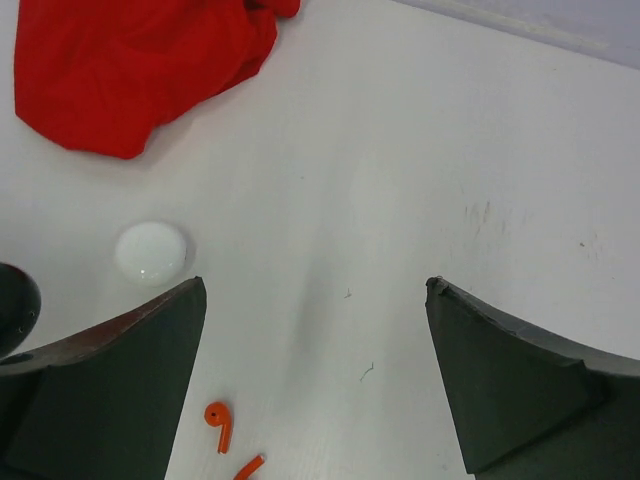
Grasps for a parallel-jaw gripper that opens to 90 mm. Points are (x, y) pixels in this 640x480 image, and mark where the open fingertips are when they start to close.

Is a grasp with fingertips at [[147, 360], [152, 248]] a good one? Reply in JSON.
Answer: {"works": false, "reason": "finger_hits_object"}

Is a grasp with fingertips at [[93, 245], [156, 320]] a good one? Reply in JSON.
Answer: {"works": false, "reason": "slips"}

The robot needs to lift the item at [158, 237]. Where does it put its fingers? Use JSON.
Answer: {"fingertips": [[112, 285], [194, 229]]}

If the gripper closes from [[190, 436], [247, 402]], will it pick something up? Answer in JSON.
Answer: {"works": true}

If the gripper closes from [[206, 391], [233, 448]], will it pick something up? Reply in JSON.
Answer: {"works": false, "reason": "slips"}

